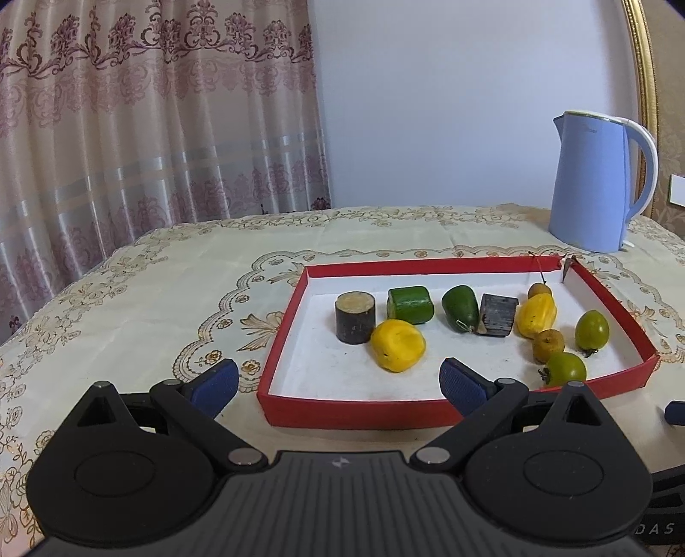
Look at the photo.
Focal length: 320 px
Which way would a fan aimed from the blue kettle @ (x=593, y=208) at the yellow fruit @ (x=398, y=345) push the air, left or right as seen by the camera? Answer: left
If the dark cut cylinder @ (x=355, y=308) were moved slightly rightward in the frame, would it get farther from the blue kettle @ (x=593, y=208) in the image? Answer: no
